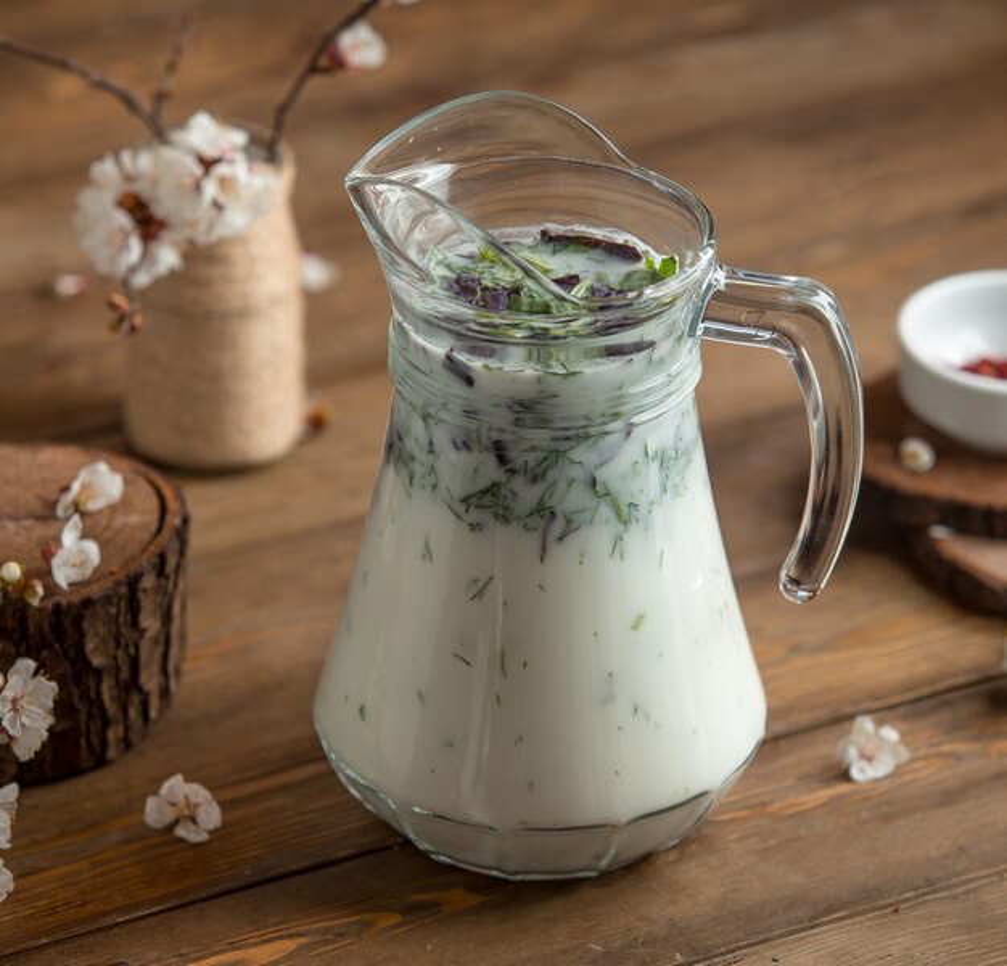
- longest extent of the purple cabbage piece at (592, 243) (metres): 0.030
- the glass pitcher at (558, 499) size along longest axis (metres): 0.215
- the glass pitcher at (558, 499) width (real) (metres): 0.133
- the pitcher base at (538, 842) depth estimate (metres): 0.777
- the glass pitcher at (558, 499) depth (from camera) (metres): 0.737
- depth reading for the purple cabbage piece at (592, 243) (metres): 0.766
